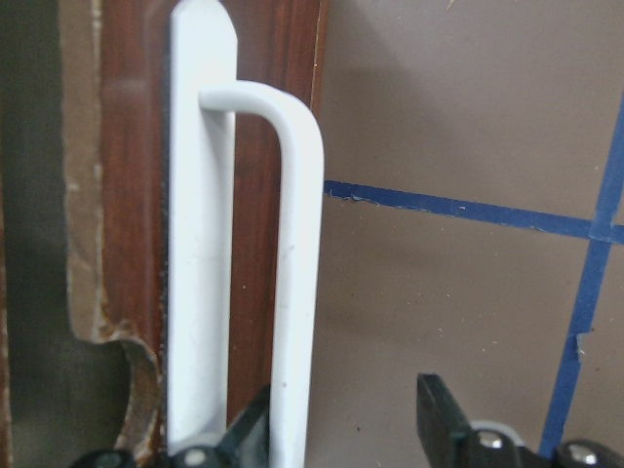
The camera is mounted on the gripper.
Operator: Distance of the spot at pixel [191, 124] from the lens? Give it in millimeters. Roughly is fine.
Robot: 122
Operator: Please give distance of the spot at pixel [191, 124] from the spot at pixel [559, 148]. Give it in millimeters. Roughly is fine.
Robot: 191
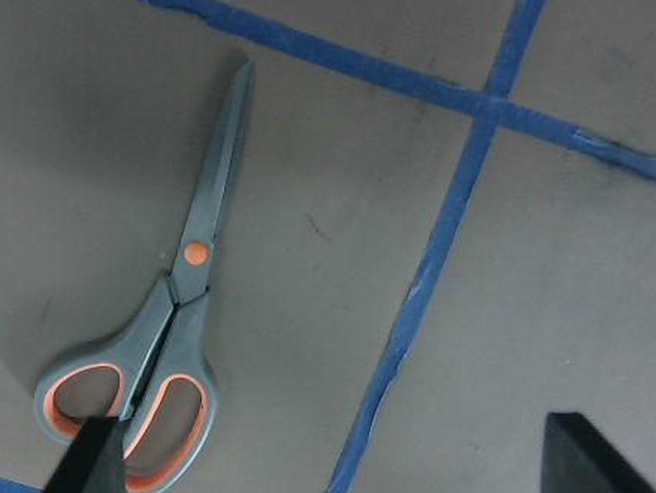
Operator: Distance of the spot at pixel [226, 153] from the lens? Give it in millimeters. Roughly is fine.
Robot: 285
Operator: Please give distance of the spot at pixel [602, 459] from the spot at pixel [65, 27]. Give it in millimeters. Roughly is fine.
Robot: 246
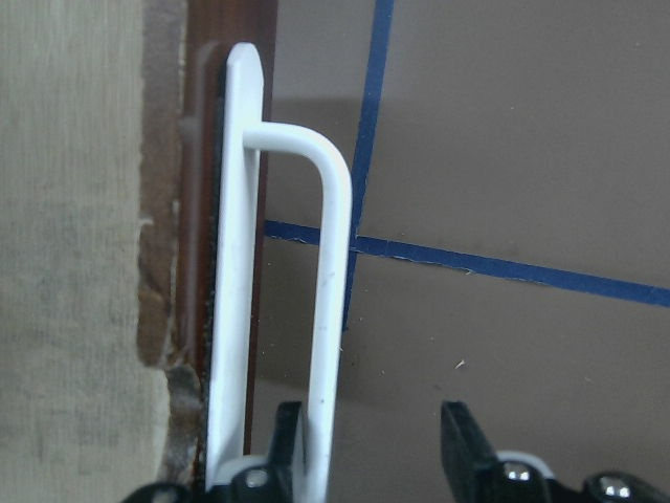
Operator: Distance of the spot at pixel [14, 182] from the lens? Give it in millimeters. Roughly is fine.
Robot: 174
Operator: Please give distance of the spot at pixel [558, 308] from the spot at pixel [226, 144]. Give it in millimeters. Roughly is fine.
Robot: 213
